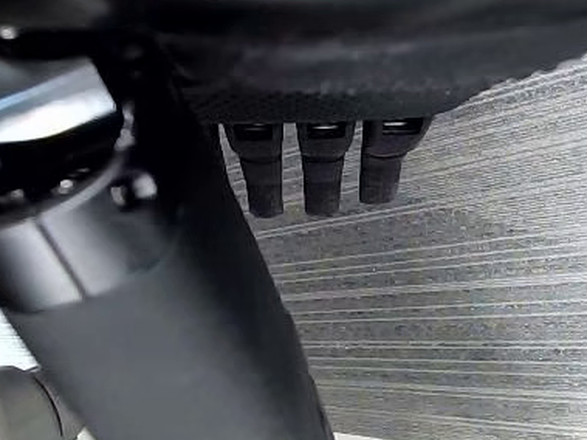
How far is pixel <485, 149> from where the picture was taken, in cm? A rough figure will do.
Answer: 61cm
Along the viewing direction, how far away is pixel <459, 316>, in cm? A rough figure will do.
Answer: 67cm
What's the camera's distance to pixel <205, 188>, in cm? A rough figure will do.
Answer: 6cm
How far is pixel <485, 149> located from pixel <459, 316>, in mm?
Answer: 237mm
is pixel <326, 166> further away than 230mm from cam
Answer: no
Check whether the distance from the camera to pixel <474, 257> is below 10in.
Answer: no
